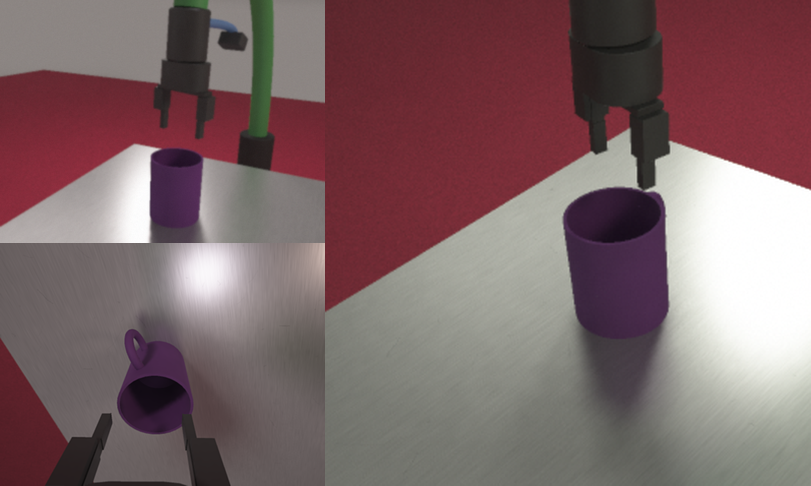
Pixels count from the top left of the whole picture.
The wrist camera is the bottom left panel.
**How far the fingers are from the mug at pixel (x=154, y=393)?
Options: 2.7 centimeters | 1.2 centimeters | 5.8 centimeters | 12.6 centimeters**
12.6 centimeters

